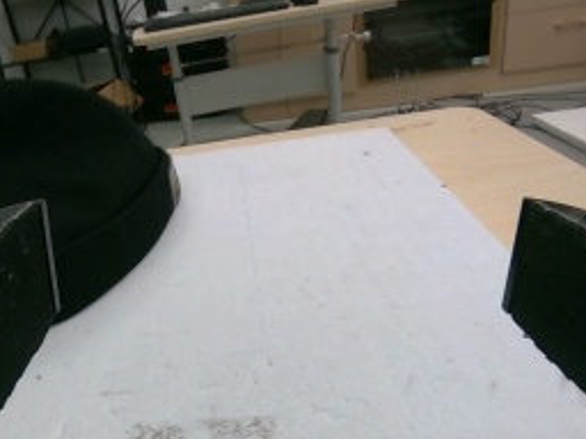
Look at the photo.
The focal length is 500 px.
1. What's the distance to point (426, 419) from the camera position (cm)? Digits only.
17
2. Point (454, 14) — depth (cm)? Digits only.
256
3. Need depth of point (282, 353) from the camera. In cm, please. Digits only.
20
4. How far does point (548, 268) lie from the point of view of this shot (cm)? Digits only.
9
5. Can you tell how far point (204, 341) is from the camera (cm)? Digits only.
21
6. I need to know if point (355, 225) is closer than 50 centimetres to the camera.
Yep.
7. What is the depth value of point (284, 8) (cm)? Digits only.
147
